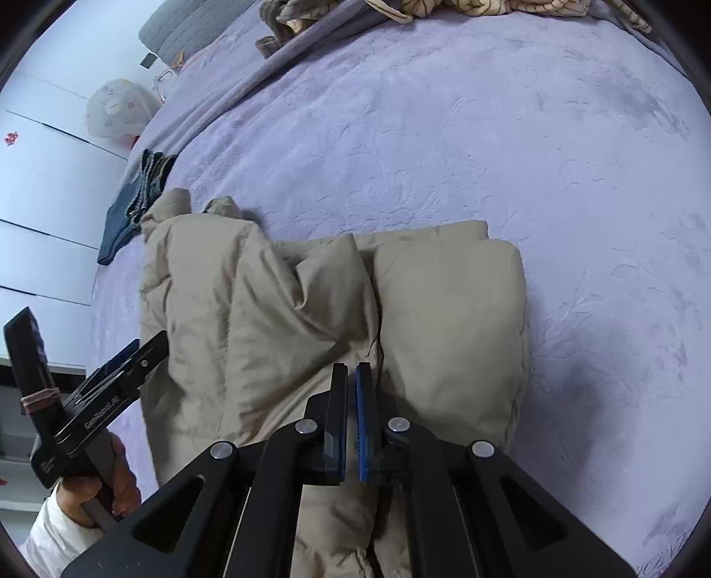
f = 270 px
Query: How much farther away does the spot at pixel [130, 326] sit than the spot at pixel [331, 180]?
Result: 12.9 centimeters.
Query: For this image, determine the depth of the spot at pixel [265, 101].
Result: 32.7 centimeters.
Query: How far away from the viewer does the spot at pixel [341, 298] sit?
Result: 12.7 centimeters.
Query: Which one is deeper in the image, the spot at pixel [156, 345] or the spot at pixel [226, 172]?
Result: The spot at pixel [226, 172].
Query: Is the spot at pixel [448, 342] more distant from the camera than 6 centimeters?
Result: Yes.
